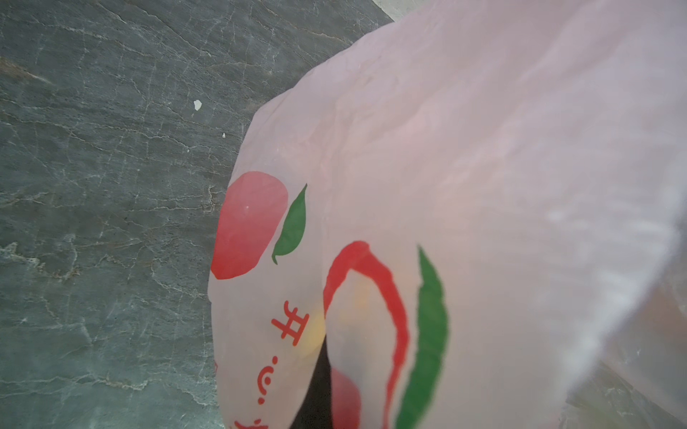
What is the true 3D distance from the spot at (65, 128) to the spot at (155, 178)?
6.4 cm
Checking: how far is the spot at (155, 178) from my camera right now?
18.9 cm
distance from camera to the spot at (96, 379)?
14.6 cm
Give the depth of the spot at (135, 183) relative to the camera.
18.3 cm
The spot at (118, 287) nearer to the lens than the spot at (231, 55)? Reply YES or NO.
YES
